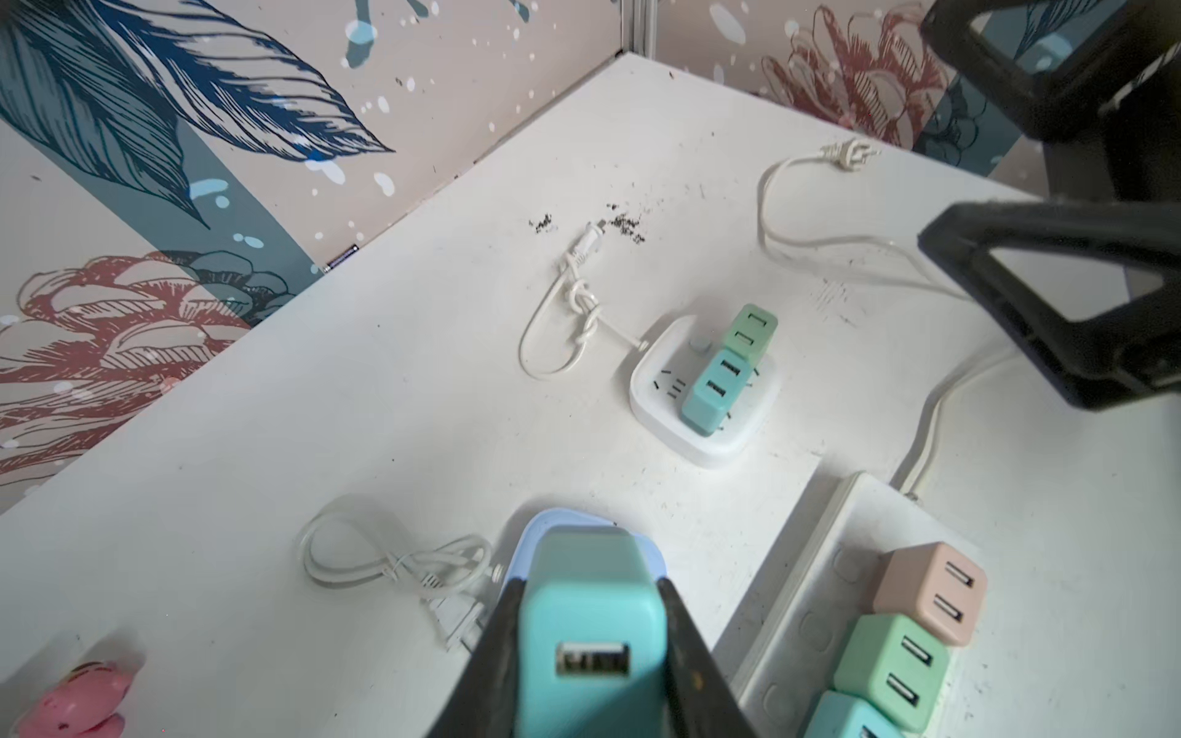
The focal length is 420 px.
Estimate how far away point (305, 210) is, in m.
0.432
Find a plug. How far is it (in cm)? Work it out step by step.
Position in the image: (932, 585)
Endpoints: (918, 623), (952, 547)
Size in pixels = sqrt((952 - 918)**2 + (623 - 547)**2) = 83 px
Physical size ~ 4.1 cm
Depth = focal length * physical size / size in pixels = 420 * 4.1 / 83 = 20.7 cm
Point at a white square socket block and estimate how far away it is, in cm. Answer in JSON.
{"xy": [674, 360], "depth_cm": 32.9}
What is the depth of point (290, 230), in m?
0.431
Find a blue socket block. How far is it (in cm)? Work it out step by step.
Position in the image: (719, 385)
Endpoints: (692, 428), (737, 355)
Size in pixels = sqrt((737 - 692)**2 + (428 - 355)**2) = 86 px
Physical size ~ 5.4 cm
Depth = focal length * physical size / size in pixels = 420 * 5.4 / 86 = 26.4 cm
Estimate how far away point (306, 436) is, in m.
0.353
